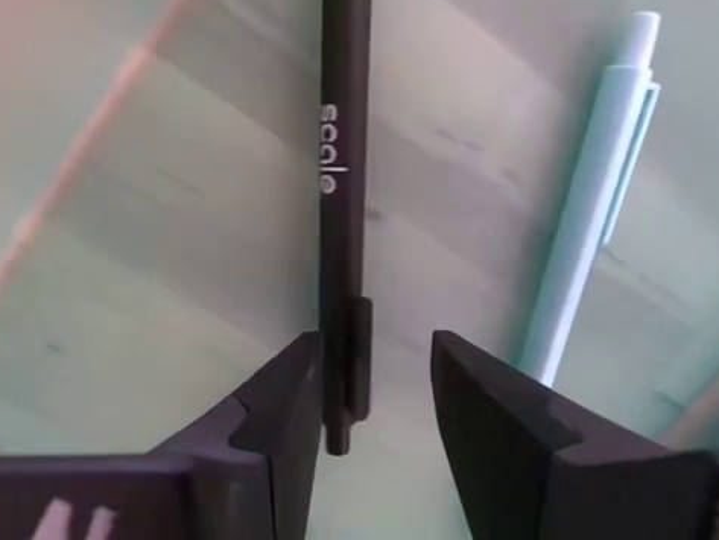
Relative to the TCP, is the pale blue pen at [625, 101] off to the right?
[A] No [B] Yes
B

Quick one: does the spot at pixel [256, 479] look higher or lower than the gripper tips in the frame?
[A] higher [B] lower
B

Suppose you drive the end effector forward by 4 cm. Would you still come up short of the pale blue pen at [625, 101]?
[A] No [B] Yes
A

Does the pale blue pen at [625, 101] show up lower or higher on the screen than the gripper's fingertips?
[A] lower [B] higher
B

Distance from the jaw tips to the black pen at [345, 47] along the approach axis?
1.4 cm

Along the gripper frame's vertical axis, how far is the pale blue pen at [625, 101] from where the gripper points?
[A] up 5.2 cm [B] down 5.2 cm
A

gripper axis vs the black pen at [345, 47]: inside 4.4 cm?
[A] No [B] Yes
A

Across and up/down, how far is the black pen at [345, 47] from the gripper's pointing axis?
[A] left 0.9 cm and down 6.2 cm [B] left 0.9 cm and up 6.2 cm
B

